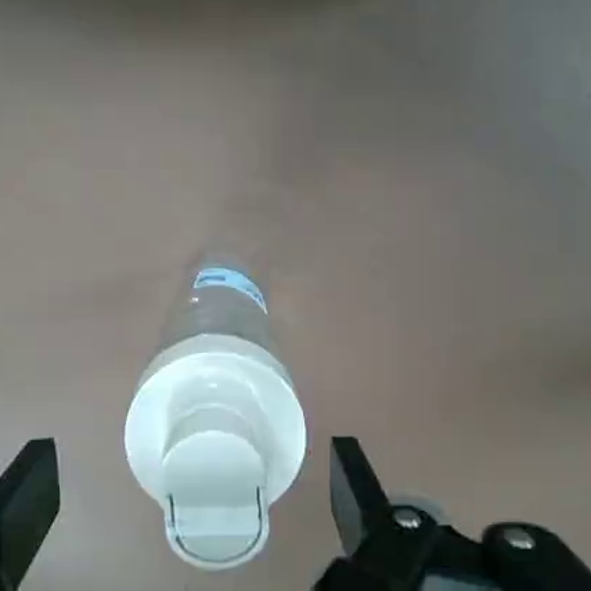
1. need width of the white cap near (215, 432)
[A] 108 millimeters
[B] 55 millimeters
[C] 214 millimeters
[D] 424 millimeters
B
